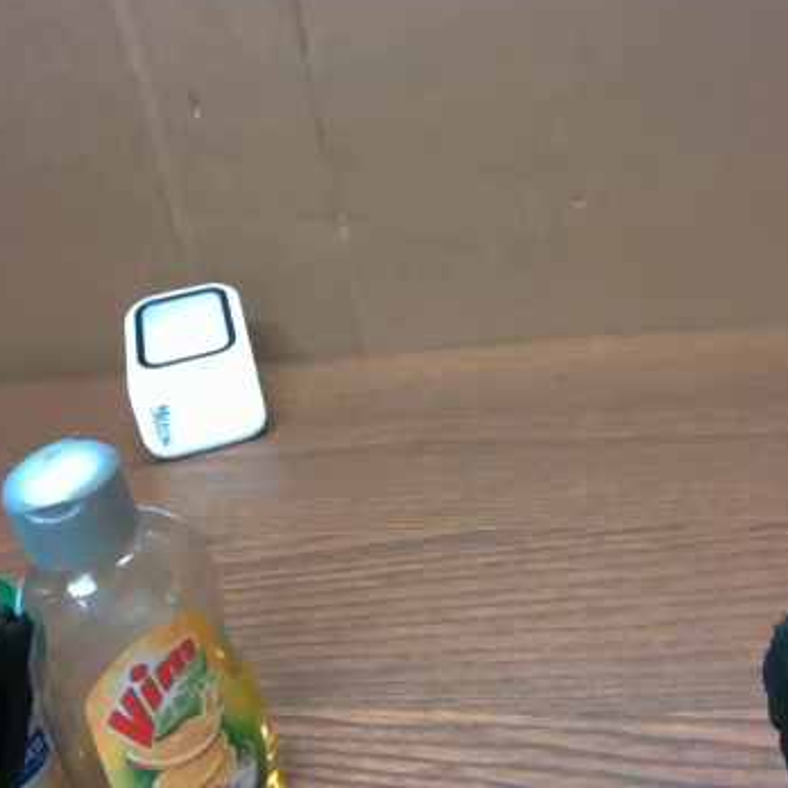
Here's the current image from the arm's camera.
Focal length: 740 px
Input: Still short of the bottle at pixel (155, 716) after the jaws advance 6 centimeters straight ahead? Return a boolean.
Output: True
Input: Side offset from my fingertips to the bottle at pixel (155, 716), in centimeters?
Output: About 7.8 centimeters left, I think.
